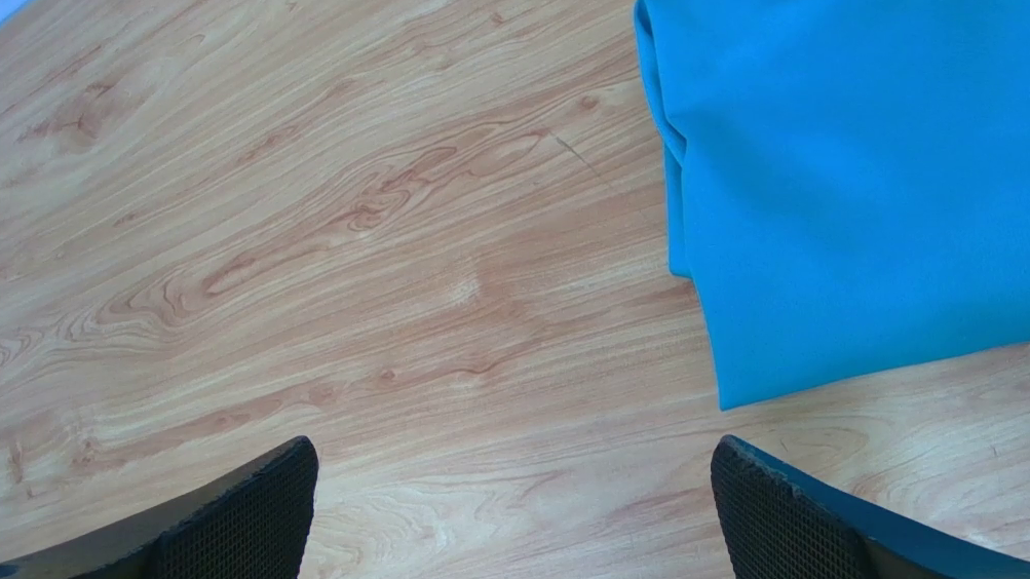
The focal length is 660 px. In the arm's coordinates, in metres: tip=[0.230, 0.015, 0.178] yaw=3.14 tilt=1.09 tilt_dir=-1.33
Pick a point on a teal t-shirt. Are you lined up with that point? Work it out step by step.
Teal t-shirt: at (937, 182)
Where the gripper would land if it went straight down: (679, 453)
Error right in the image ≈ 0.104 m
Error up in the image ≈ 0.091 m
Image right, in the arm's axes = (cos(yaw), sin(yaw)) = (cos(3.14), sin(3.14)) = (-1.000, 0.002)
Image up, in the arm's axes = (-sin(yaw), cos(yaw)) = (-0.002, -1.000)
Move = error right × image right + error up × image up = 0.104 × (-1.000, 0.002) + 0.091 × (-0.002, -1.000) = (-0.104, -0.091) m
New position = tip + move = (0.230, 0.015) + (-0.104, -0.091) = (0.126, -0.076) m
Length of the move = √((-0.104)² + (-0.091)²) = 0.138 m
Lined up (within 0.02 m)? 0.138 ≥ 0.02, so no
